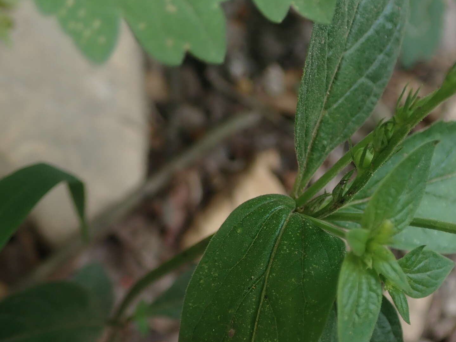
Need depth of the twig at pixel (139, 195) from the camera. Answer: Looks like 7.5 inches.
